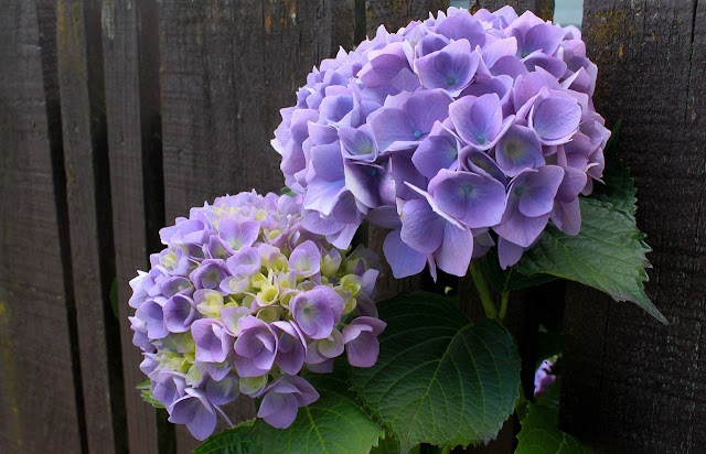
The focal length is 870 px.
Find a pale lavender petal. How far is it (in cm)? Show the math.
Position in the image: (455, 250)
Endpoints: (451, 273), (458, 227)
Span in the image = sqrt((458 - 451)**2 + (273 - 227)**2) = 47 px
Physical span ~ 2.2 cm
Depth = focal length * physical span / span in the image = 870 * 2.2 / 47 = 40.7 cm
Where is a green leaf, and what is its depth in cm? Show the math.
Position in the image: (439, 374)
Endpoints: (380, 341), (512, 411)
Span in the image = sqrt((512 - 380)**2 + (411 - 341)**2) = 149 px
Physical span ~ 8.4 cm
Depth = focal length * physical span / span in the image = 870 * 8.4 / 149 = 49.0 cm
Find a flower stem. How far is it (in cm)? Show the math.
Position in the image: (483, 291)
Endpoints: (471, 261), (494, 319)
Span in the image = sqrt((494 - 471)**2 + (319 - 261)**2) = 62 px
Physical span ~ 3.9 cm
Depth = focal length * physical span / span in the image = 870 * 3.9 / 62 = 54.7 cm
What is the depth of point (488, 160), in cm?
40.7
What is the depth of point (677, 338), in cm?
53.2
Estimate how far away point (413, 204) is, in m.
0.41
